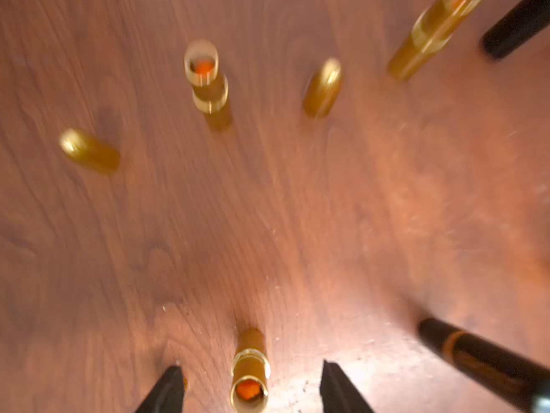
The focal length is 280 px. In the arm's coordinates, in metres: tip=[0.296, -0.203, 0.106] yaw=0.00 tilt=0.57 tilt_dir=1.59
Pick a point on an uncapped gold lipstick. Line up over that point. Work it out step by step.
Uncapped gold lipstick: pixel (249, 373)
Going straight down, the gripper lands at: (257, 312)
Gap right in the image: about -0.003 m
Gap up in the image: about -0.013 m
Image right, in the arm's axes = (cos(yaw), sin(yaw)) = (cos(0.00), sin(0.00)) = (1.000, 0.000)
Image up, in the arm's axes = (-sin(yaw), cos(yaw)) = (0.000, 1.000)
Move = gap right * image right + gap up * image up = -0.003 * (1.000, 0.000) + (-0.013) * (0.000, 1.000) = (-0.003, -0.013) m
Goal = tip + move = (0.296, -0.203) + (-0.003, -0.013) = (0.293, -0.216) m
Length of the move = sqrt((-0.003)^2 + (-0.013)^2) = 0.013 m
Already lined up (within 0.02 m)? 0.013 < 0.02, so yes
